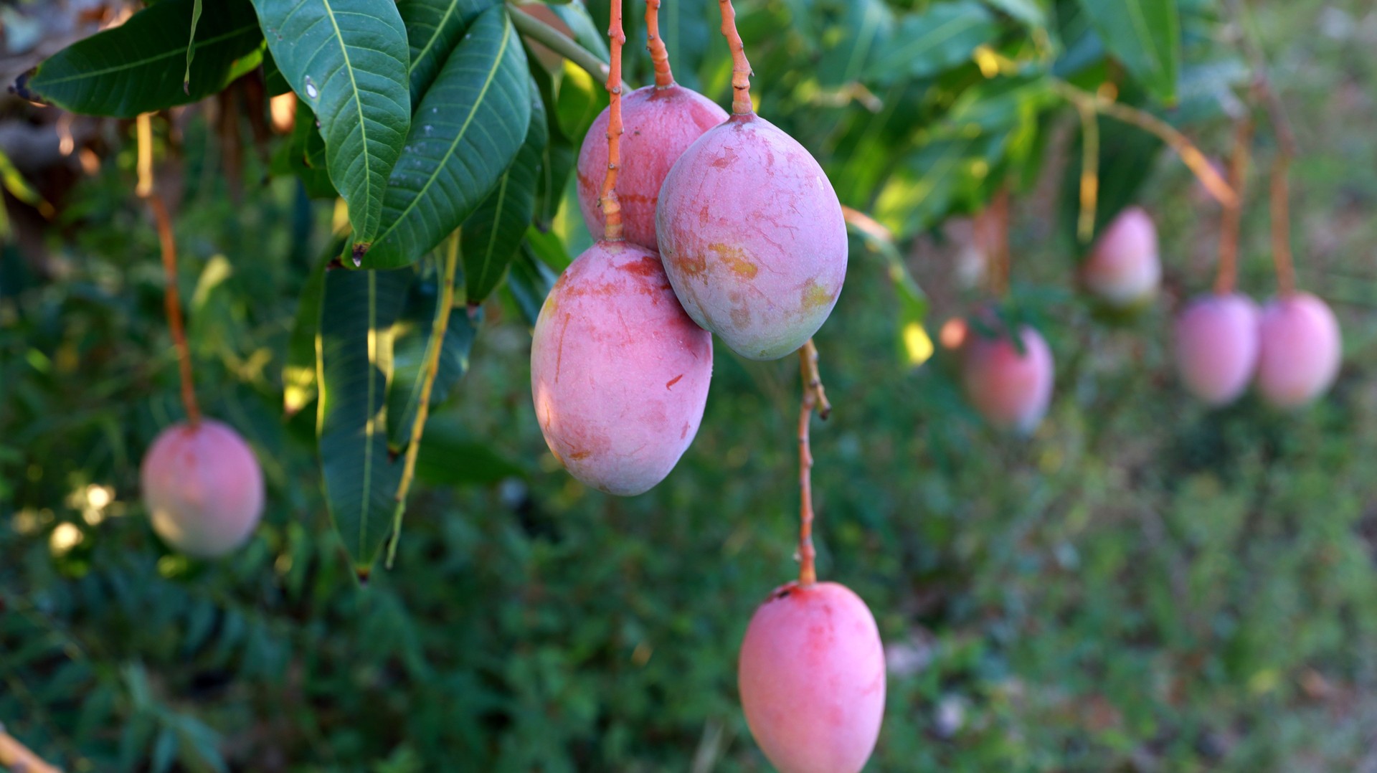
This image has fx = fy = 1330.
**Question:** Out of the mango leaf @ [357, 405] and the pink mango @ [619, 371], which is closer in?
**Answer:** The pink mango is in front.

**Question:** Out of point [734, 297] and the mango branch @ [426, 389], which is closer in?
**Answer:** Point [734, 297] is in front.

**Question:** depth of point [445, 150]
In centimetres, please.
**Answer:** It's roughly 57.8 cm from the lens.

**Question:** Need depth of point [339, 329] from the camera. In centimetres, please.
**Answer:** 70.9 cm, roughly.

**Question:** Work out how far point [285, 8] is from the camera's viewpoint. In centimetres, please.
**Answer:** 54.1 cm or so.

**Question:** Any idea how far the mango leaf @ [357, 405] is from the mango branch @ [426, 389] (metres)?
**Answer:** Somewhere around 0.103 m.

